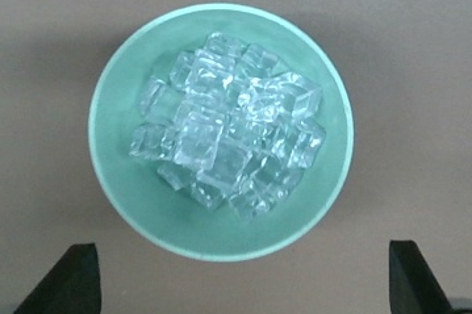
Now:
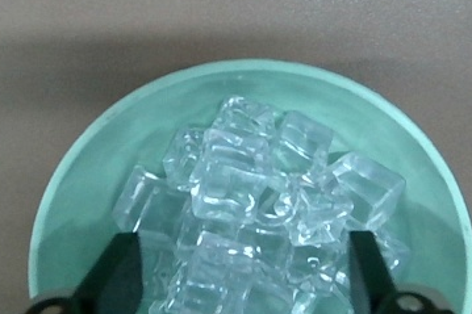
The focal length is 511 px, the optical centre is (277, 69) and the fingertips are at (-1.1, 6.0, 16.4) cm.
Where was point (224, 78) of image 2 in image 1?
[209, 17]
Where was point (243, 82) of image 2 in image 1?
[222, 21]
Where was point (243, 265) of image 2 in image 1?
[215, 134]
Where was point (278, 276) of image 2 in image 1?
[236, 140]
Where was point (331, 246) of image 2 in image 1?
[270, 124]
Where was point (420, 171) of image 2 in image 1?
[329, 84]
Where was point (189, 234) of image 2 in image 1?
[183, 113]
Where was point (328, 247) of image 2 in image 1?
[268, 124]
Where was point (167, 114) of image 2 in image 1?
[172, 42]
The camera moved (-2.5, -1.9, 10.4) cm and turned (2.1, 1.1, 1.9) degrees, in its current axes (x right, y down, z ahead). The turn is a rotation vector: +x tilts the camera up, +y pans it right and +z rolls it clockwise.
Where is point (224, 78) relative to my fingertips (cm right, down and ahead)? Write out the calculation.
In image 1: (209, 17)
Lens distortion: small
With the camera's turn undone = (209, 17) rotated by (-2.1, -1.1, -1.9) degrees = (198, 38)
Parallax in y = 38 - 78 = -40 px
Pixels from centre = 38 - 69 = -31 px
Depth = (focal length * move down - pixels from centre * move ahead) / parallax = (511 * (-1.9) - (-31) * 10.4) / (-40) = (-970.9 - (-322.4)) / (-40) = -648.5 / (-40) = 16.2 cm
Right of the camera = (x - centre x) * depth / focal length = (224 - 277) * 16.2 / 511 = -1.7 cm
Down from the camera = (y - centre y) * depth / focal length = (78 - 69) * 16.2 / 511 = 0.3 cm
From the fingertips = (right, down, depth) - fingertips = (-1.7, 0.3, 16.2) - (-1.1, 6.0, 16.4) = (-0.6, -5.7, -0.2) cm
Between the fingers? no
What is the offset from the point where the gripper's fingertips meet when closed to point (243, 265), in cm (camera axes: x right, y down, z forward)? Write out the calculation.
In image 1: (215, 134)
Lens distortion: small
With the camera's turn undone = (215, 134) rotated by (-2.1, -1.1, -1.9) degrees = (207, 156)
Parallax in y = 156 - 265 = -109 px
Pixels from centre = 156 - 69 = 87 px
Depth = (focal length * move down - pixels from centre * move ahead) / parallax = (511 * (-1.9) - 87 * 10.4) / (-109) = (-970.9 - 904.8) / (-109) = -1875.7 / (-109) = 17.2 cm
Right of the camera = (x - centre x) * depth / focal length = (243 - 277) * 17.2 / 511 = -1.1 cm
Down from the camera = (y - centre y) * depth / focal length = (265 - 69) * 17.2 / 511 = 6.6 cm
From the fingertips = (right, down, depth) - fingertips = (-1.1, 6.6, 17.2) - (-1.1, 6.0, 16.4) = (0.0, 0.6, 0.8) cm
Between the fingers? maybe
